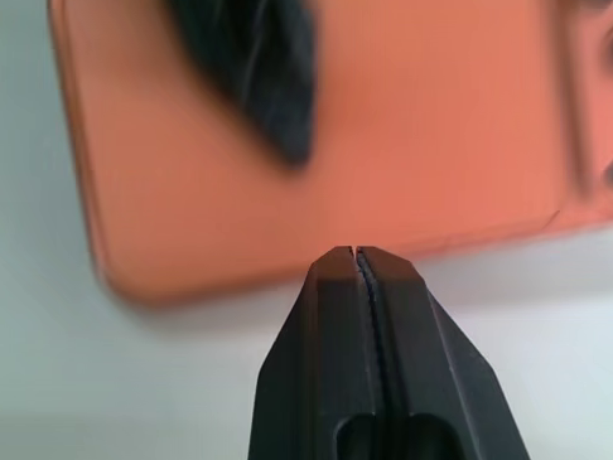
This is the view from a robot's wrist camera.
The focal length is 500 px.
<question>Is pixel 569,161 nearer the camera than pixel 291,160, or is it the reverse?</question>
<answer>Pixel 291,160 is closer to the camera.</answer>
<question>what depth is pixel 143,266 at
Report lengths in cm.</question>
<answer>That's 10.7 centimeters.</answer>
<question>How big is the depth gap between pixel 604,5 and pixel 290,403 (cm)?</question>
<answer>8.5 centimeters farther.</answer>
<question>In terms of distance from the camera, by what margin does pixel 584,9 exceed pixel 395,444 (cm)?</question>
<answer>It's 8.5 centimeters deeper.</answer>
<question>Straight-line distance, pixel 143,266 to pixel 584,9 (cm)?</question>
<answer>Close to 14.3 centimeters.</answer>
